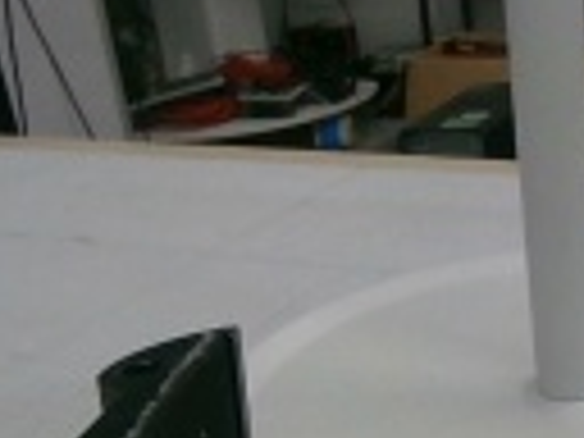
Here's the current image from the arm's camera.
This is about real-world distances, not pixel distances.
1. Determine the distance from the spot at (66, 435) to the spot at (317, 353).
approximately 3.0 inches
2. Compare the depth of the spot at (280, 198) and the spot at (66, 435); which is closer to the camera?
the spot at (66, 435)
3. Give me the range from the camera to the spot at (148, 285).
approximately 16.6 inches
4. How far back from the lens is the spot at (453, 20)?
approximately 143.5 inches
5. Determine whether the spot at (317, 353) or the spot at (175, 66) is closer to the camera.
the spot at (317, 353)
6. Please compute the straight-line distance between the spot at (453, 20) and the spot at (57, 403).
approximately 136.5 inches
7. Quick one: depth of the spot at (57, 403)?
approximately 13.0 inches
